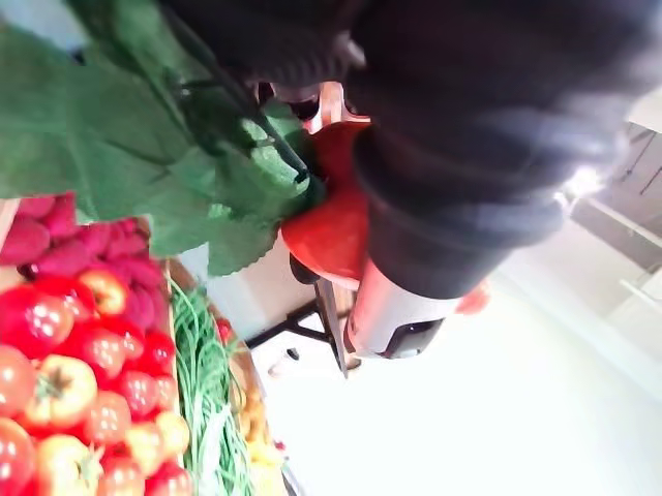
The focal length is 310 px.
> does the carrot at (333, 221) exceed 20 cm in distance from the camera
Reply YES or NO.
NO
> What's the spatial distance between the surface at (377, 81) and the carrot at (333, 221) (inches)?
2.2
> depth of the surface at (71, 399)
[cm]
29.9
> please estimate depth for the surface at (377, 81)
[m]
0.065
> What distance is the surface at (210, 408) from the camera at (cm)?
57.4
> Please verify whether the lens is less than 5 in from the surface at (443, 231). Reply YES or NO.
YES
